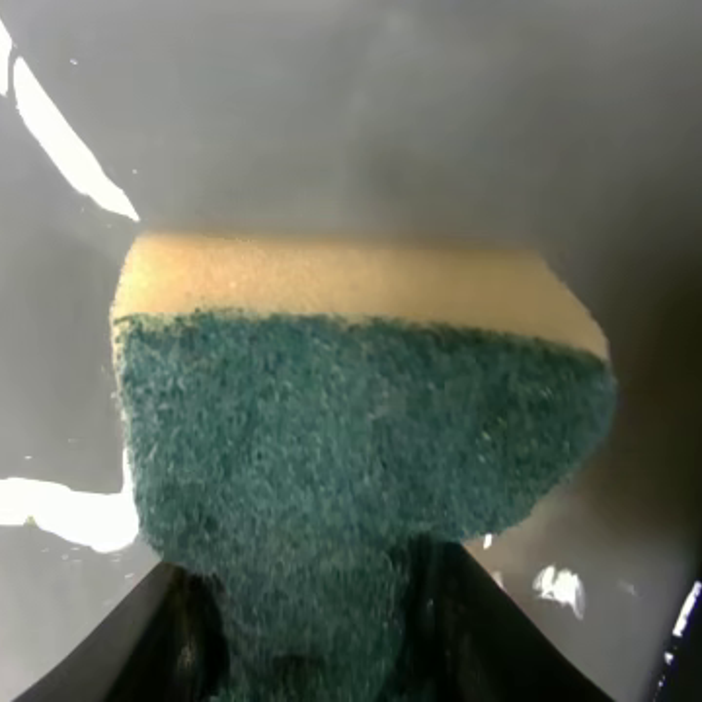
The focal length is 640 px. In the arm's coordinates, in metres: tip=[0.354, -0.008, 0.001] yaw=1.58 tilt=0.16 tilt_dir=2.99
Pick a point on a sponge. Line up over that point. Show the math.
Sponge: pixel (365, 381)
Going straight down, the gripper lands at: (314, 576)
Gap right in the image ≈ 0.005 m
Gap up in the image ≈ 0.036 m
Image right, in the arm's axes = (cos(yaw), sin(yaw)) = (cos(1.58), sin(1.58)) = (-0.009, 1.000)
Image up, in the arm's axes = (-sin(yaw), cos(yaw)) = (-1.000, -0.009)
Move = gap right × image right + gap up × image up = 0.005 × (-0.009, 1.000) + 0.036 × (-1.000, -0.009) = (-0.036, 0.005) m
Goal = tip + move = (0.354, -0.008) + (-0.036, 0.005) = (0.318, -0.003) m
Length of the move = √((-0.036)² + 0.005²) = 0.036 m
Lined up before the move (within 0.02 m)? 0.036 ≥ 0.02, so no
